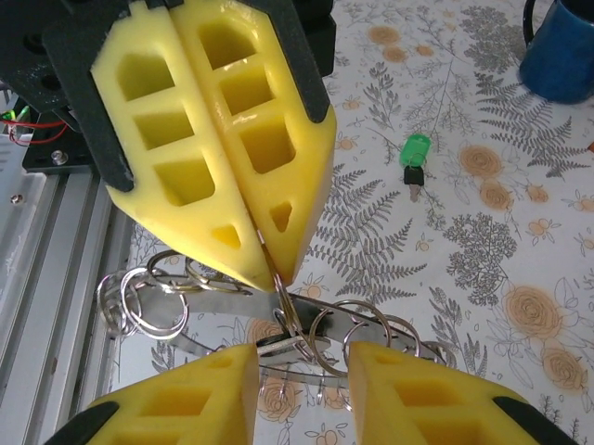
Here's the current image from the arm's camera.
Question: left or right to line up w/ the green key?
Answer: right

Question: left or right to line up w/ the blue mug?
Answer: right

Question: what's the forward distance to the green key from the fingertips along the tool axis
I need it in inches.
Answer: 10.3

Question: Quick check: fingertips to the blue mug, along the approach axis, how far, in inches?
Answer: 12.7

